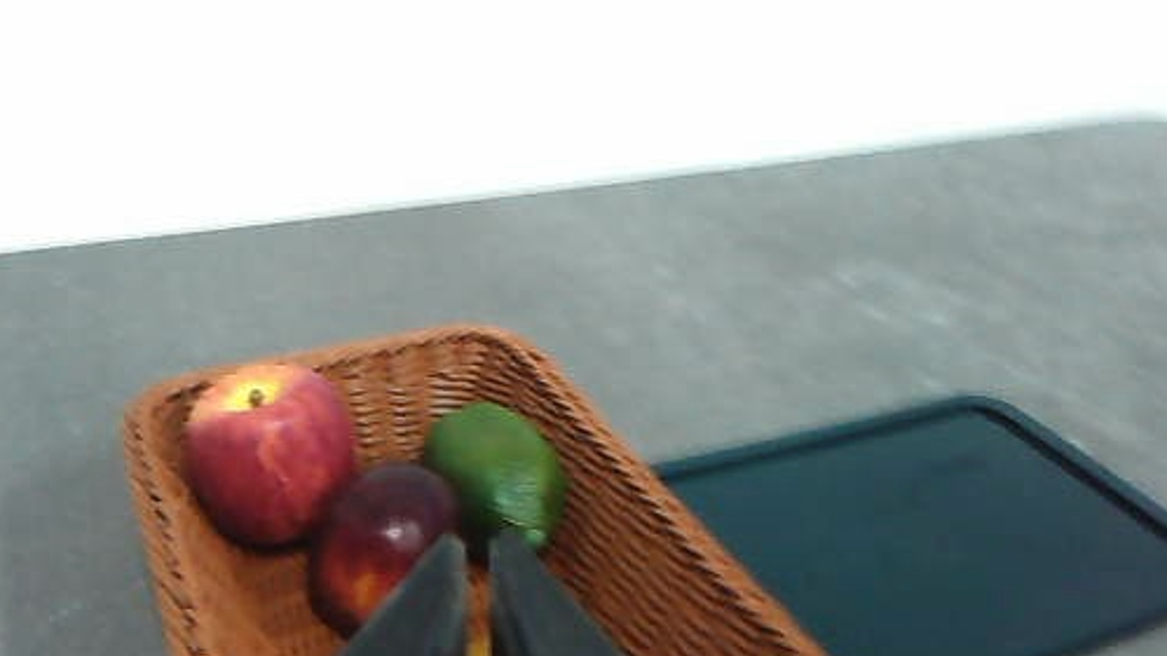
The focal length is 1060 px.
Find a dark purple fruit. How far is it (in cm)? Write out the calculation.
Position in the image: (380, 530)
Edges: (312, 601), (432, 474)
Apparent span = sqrt((432 - 312)**2 + (601 - 474)**2) = 175 px
Physical span ~ 6.7 cm
Depth = focal length * physical span / apparent span = 1060 * 6.7 / 175 = 40.6 cm
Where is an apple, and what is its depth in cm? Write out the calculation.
Position in the image: (268, 451)
Edges: (213, 521), (323, 374)
Apparent span = sqrt((323 - 213)**2 + (521 - 374)**2) = 184 px
Physical span ~ 7.5 cm
Depth = focal length * physical span / apparent span = 1060 * 7.5 / 184 = 43.2 cm
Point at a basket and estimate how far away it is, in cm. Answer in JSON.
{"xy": [694, 624], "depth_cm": 38.6}
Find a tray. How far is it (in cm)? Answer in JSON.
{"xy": [929, 544], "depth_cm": 49.4}
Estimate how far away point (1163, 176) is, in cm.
94.1
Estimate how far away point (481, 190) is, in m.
0.856
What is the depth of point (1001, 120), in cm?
103.6
